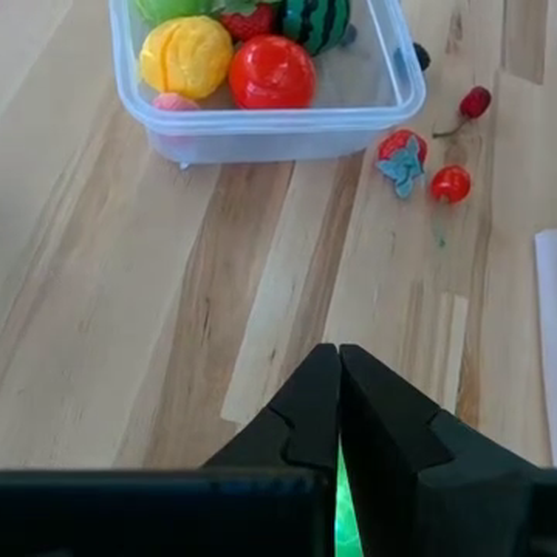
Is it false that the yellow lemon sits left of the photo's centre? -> no
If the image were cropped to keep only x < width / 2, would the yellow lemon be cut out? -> no
